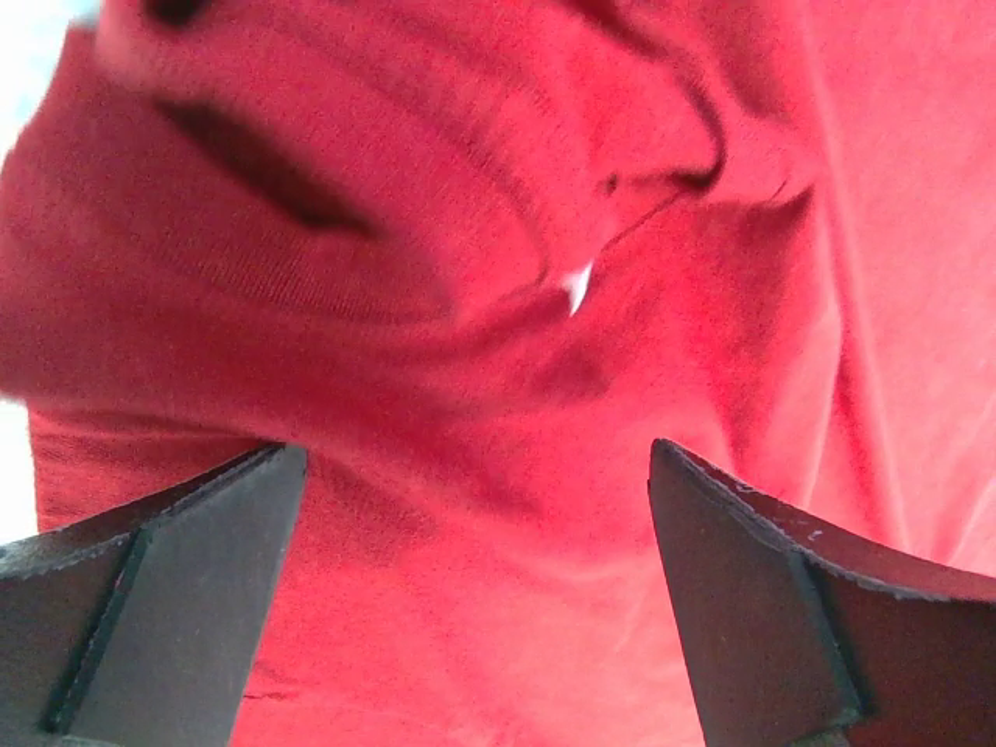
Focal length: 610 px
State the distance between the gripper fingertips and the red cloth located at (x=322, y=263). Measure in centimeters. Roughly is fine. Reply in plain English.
I'd put it at 6 cm.

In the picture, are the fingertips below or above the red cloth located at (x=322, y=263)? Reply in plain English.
The fingertips appear below the red cloth located at (x=322, y=263) in the picture.

